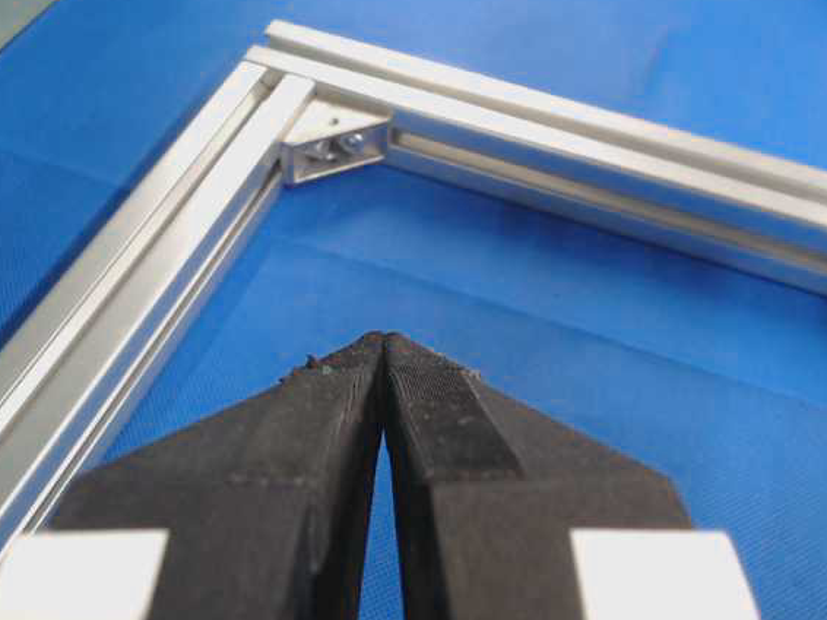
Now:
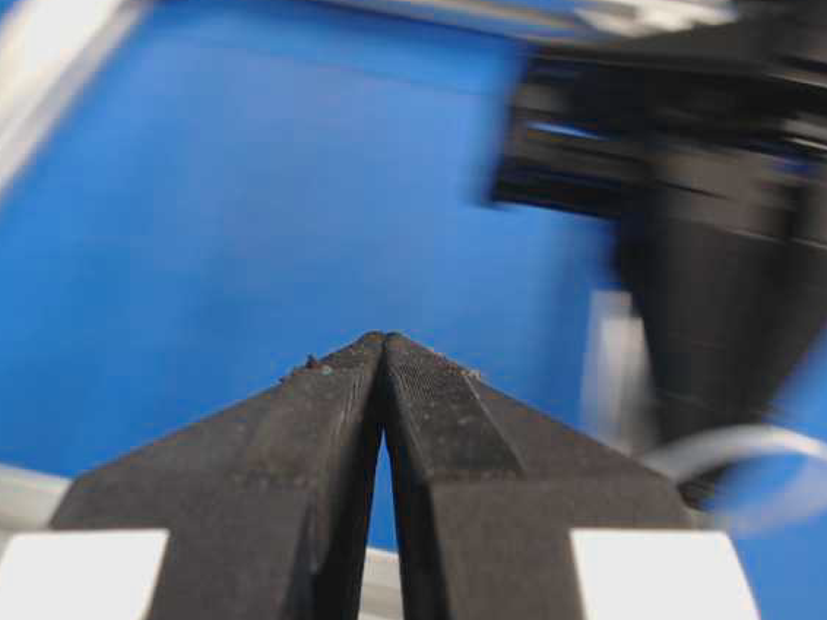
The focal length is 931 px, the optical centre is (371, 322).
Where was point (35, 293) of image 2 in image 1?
out of view
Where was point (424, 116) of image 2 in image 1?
[681, 428]
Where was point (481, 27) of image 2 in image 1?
[766, 269]
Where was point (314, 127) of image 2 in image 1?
hidden
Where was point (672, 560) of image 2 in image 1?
on the gripper
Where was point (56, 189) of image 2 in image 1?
hidden
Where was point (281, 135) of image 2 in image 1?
hidden
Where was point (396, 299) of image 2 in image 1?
out of view
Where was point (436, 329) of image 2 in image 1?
out of view
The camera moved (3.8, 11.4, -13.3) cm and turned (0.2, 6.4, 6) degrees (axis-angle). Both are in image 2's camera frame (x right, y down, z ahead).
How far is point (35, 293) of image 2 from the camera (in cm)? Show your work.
Match in image 1: out of view, so can't triangulate
Depth by eye ≈ 32.9 cm
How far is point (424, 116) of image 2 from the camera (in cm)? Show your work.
Match in image 1: (681, 428)
Lens distortion: small
Without the rotation = (681, 428) rotated by (-0.2, -6.4, -6) degrees = (579, 401)
Disparity in y = 401 - 116 = 285 px
Pixels from centre = 401 - 322 = 79 px
Depth = (focal length * move down - pixels from centre * move ahead) / disparity = (931 * 11.4 - 79 * (-13.3)) / 285 = (10613.4 - (-1050.7)) / 285 = 11664.1 / 285 = 40.9 cm
